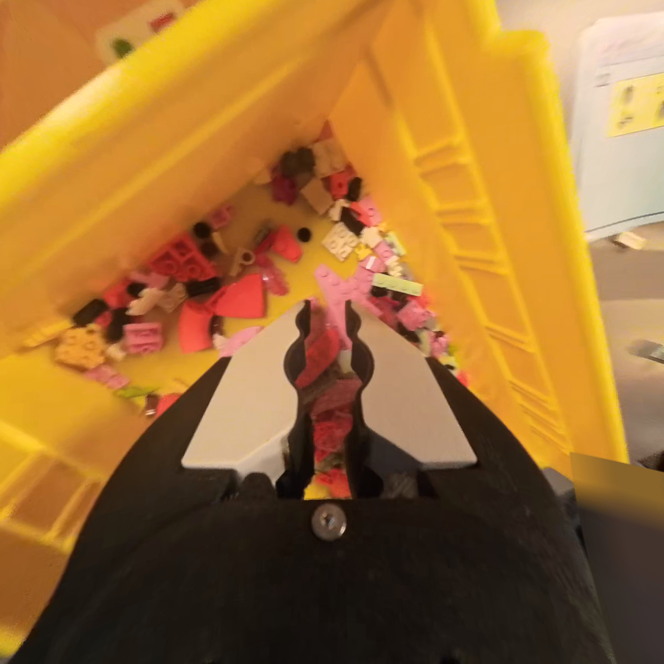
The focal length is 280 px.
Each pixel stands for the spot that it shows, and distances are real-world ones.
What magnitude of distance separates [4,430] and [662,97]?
15.87 inches

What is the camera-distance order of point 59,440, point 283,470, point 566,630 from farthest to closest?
point 59,440, point 283,470, point 566,630

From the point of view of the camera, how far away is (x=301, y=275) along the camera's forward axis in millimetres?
166

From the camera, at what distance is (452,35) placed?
7.2 cm

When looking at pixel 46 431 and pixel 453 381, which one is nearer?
pixel 453 381

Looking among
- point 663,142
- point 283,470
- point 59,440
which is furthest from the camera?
point 663,142

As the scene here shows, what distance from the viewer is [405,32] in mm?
81

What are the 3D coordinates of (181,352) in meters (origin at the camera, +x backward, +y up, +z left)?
(-0.163, -0.012, 0.088)

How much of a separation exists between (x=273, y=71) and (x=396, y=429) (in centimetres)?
9.5

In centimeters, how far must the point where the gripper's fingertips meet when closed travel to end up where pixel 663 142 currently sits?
26.5

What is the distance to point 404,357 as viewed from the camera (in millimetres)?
96

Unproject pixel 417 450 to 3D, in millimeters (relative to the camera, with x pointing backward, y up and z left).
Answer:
(-66, -28, -20)

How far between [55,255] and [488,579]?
12.3 cm

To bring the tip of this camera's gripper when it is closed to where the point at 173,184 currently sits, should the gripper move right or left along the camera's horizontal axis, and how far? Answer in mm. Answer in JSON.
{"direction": "left", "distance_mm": 50}

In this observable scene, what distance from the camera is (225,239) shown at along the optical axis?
5.86 inches

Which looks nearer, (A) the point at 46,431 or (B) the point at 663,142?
(A) the point at 46,431

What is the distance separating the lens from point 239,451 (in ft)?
0.21

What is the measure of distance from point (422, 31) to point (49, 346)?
20.2 centimetres

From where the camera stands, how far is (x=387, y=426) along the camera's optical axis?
7.2 cm

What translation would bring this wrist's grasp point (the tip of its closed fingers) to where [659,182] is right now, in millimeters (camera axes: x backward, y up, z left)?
(-55, 96, -243)

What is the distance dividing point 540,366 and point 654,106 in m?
0.21

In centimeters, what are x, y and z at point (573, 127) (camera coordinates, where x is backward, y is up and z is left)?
(-17.8, 13.1, -15.5)

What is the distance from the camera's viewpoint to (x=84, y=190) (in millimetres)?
62

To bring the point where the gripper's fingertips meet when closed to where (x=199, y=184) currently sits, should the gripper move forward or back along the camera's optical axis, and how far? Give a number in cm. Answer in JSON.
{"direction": "back", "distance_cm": 5.1}

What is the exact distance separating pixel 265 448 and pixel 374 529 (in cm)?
3.0

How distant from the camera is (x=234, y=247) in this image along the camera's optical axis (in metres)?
0.15

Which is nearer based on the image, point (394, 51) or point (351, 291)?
point (394, 51)
